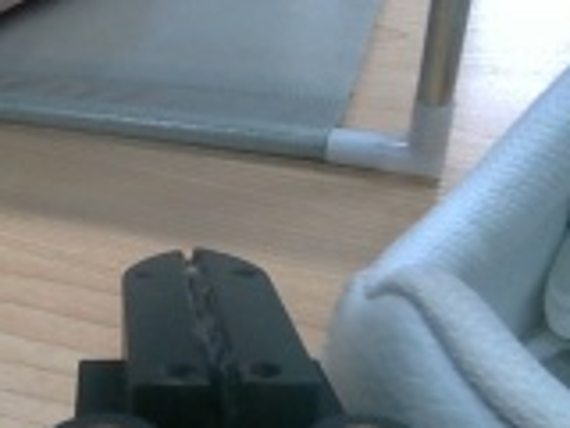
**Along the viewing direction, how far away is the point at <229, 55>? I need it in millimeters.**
About 305 millimeters

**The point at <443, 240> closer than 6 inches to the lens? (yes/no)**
Yes

